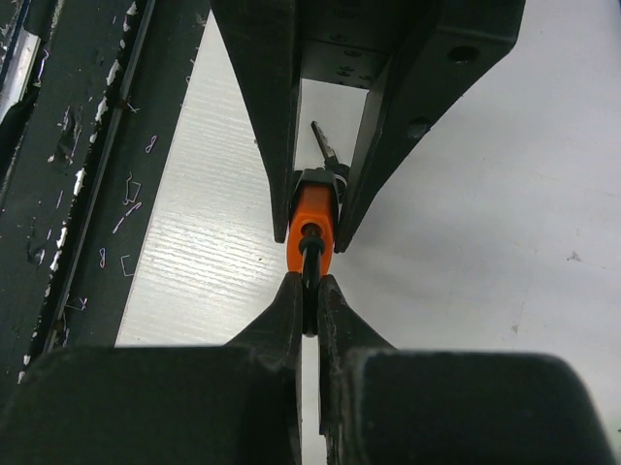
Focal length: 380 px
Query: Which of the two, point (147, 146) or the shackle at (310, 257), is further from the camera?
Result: point (147, 146)
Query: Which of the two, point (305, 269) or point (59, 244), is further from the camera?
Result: point (59, 244)
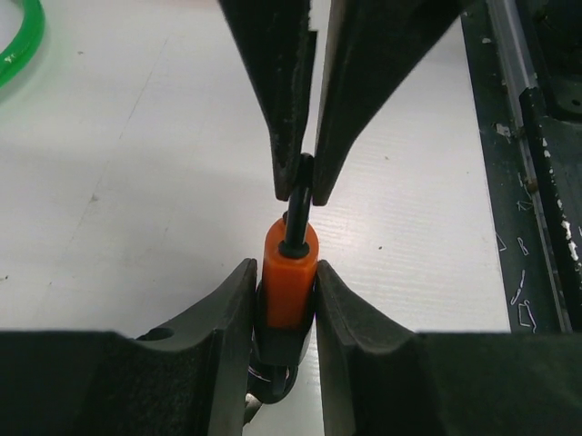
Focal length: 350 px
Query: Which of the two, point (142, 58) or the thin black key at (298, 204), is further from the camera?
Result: point (142, 58)
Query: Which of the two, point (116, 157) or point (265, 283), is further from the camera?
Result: point (116, 157)
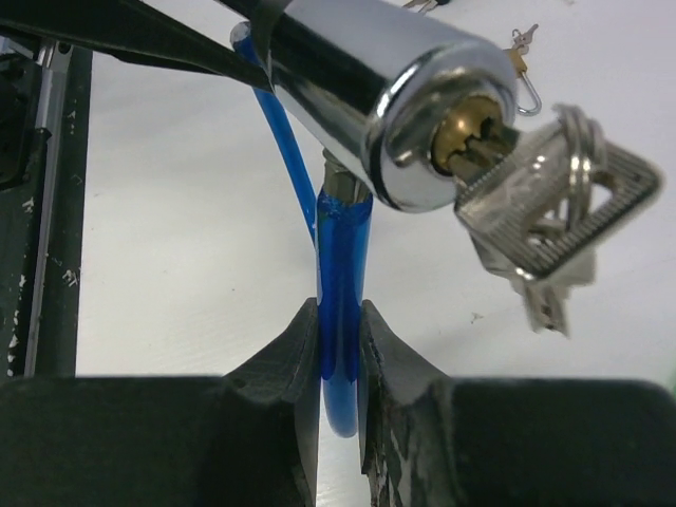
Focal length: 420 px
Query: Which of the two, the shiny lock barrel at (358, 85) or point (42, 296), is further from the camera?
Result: point (42, 296)
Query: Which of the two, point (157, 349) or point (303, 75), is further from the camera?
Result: point (157, 349)
